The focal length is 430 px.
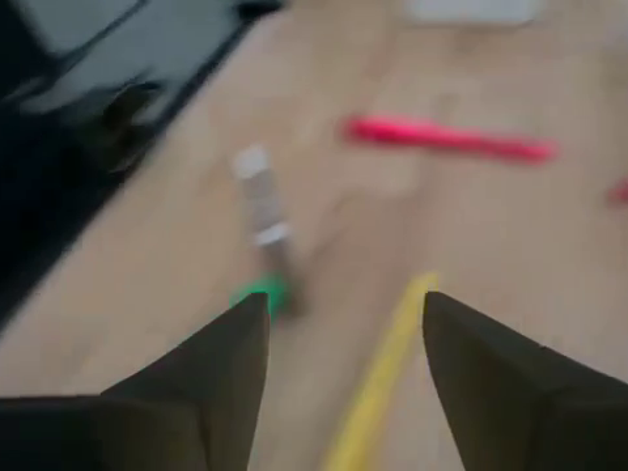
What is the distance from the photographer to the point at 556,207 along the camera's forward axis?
0.805 ft

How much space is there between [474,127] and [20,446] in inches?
12.15

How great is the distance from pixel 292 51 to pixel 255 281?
0.812 ft

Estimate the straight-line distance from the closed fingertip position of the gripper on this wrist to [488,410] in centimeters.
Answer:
4.2

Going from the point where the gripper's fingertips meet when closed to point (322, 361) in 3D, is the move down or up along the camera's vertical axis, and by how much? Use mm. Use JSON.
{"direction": "down", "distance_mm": 41}

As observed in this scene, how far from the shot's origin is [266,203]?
0.891ft

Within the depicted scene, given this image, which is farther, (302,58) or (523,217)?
(302,58)

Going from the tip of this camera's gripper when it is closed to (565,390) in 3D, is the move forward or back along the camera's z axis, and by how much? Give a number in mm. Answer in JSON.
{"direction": "back", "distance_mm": 48}

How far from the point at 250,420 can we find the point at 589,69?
0.36 m

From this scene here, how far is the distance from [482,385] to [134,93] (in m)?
0.31

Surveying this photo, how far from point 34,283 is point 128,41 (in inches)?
9.89

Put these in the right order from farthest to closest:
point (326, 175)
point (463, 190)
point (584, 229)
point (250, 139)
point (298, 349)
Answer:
1. point (250, 139)
2. point (326, 175)
3. point (463, 190)
4. point (584, 229)
5. point (298, 349)

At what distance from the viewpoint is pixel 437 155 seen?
0.929 ft

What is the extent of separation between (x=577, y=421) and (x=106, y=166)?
0.979ft

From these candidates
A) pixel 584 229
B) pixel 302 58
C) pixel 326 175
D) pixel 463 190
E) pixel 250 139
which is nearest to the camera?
pixel 584 229

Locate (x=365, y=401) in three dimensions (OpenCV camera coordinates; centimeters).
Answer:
(2.2, 7.1, 18.3)

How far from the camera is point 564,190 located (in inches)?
9.96

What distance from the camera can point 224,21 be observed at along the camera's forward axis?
0.45 m

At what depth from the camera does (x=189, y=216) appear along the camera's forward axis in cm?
27.2

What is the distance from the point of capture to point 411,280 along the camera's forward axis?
0.739 feet

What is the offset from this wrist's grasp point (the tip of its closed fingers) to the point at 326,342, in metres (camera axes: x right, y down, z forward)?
(-0.003, 0.033, 0.099)

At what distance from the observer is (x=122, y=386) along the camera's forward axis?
6.0 cm

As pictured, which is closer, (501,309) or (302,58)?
(501,309)

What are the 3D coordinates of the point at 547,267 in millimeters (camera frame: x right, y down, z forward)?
(122, 17, 221)

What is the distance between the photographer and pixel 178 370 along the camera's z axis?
6.4 cm

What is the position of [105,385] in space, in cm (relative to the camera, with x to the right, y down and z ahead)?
(-10.3, 7.4, 20.6)
